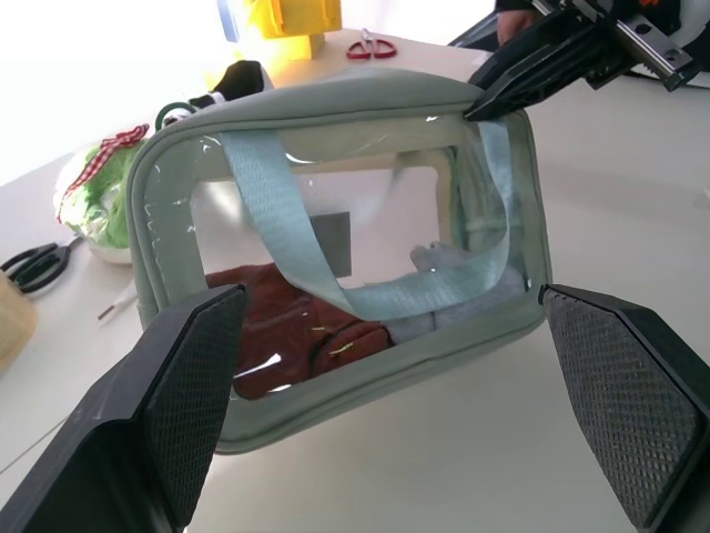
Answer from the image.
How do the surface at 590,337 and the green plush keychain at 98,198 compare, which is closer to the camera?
The surface at 590,337.

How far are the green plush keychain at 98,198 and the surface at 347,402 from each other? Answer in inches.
~13.1 inches.

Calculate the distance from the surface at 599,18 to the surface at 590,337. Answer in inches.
~8.3 inches.

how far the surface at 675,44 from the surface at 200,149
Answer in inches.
~8.7 inches.

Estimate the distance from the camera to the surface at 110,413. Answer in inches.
~2.2 inches.

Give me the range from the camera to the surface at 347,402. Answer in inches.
~8.5 inches.

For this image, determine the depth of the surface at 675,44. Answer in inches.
~8.0 inches.

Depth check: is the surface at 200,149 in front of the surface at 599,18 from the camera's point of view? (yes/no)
Yes.

